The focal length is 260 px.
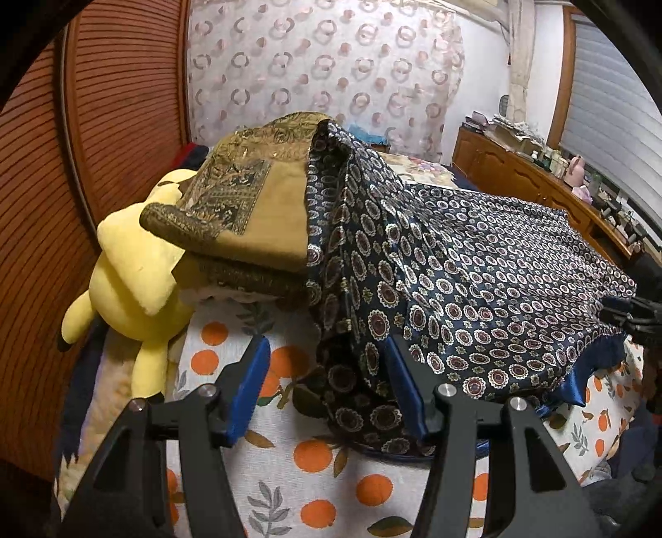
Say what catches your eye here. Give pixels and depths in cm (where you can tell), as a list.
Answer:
- navy silky cloth [476,269]: 23.8 cm
- yellow plush toy [133,282]: 28.9 cm
- white sheet [331,476]: 11.1 cm
- wooden louvred door [104,124]

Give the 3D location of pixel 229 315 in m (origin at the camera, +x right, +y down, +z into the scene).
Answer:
(-0.075, 0.031, 0.183)

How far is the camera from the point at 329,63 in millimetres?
1447

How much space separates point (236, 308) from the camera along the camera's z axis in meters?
0.188

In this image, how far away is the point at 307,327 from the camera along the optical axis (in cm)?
18.2

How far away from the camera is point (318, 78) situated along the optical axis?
153.2 cm

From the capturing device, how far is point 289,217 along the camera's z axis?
0.191 m

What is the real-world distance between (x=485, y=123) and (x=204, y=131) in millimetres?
2325

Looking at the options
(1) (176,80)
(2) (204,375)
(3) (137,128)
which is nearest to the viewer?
(2) (204,375)

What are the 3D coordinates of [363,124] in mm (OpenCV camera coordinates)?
(280, -1235, 1827)

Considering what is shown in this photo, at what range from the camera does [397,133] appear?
6.146 ft

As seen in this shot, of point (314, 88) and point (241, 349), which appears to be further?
point (314, 88)

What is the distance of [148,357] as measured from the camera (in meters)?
0.334

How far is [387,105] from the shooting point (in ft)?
5.624

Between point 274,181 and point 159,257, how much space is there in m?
0.239

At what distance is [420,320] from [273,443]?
4.66 inches

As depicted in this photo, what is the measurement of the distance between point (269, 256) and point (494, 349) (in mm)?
180

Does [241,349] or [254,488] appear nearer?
[254,488]
